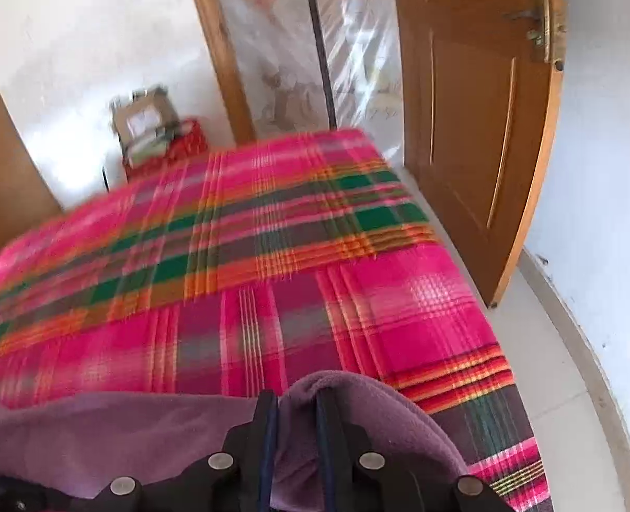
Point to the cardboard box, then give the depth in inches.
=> (x=144, y=121), 38.5 inches
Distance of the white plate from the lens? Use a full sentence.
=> I can't see the white plate here.
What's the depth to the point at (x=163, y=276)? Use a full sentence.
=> From the viewpoint of this photo, the point at (x=163, y=276) is 10.4 inches away.
